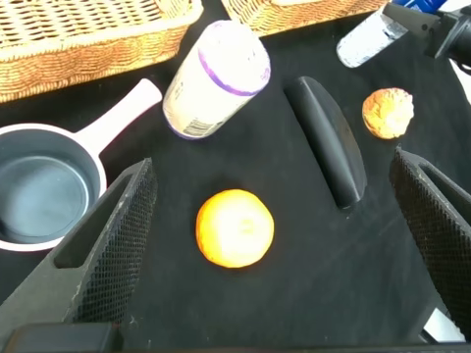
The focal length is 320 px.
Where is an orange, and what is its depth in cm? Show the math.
Pixel: (234, 227)
Edge pixels: (195, 228), (274, 228)
Span in the image = 274 − 195 = 79 px
Actual span ≈ 7.4 cm
Distance = focal length × actual span ÷ span in the image = 320 × 7.4 ÷ 79 = 30.0 cm
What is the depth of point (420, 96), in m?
0.59
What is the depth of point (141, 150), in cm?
30.3
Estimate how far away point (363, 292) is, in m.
0.40
